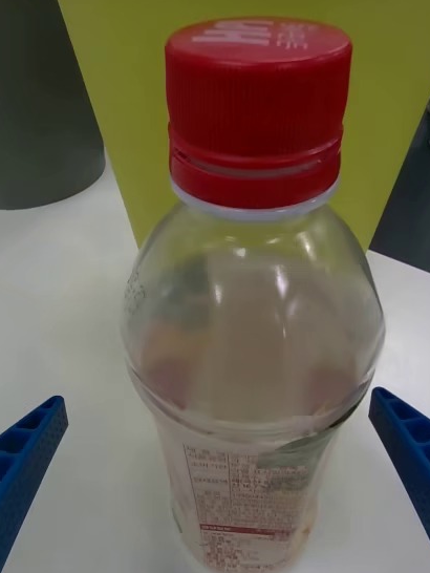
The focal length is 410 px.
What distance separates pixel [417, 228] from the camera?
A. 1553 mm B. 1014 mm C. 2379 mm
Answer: A
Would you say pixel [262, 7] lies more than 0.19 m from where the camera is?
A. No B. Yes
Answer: A
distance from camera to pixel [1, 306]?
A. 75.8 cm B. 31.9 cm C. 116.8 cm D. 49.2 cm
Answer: B
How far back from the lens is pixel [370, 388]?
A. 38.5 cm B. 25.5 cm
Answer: B
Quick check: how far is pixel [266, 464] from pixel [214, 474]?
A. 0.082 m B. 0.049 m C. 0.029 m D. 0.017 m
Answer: D
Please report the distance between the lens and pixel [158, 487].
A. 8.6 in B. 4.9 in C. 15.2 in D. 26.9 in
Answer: A
